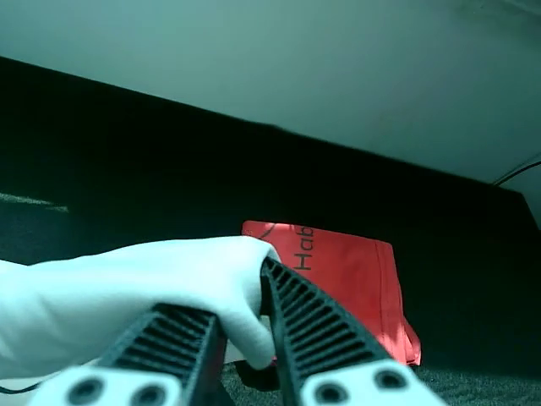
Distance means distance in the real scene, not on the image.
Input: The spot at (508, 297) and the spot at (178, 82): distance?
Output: approx. 47.7 cm
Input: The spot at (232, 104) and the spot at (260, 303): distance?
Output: approx. 40.3 cm
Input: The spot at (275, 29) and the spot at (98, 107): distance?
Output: approx. 22.0 cm
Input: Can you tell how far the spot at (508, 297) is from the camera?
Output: approx. 46.5 cm
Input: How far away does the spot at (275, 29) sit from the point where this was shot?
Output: approx. 41.2 cm
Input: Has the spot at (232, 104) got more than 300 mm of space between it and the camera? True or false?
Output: true
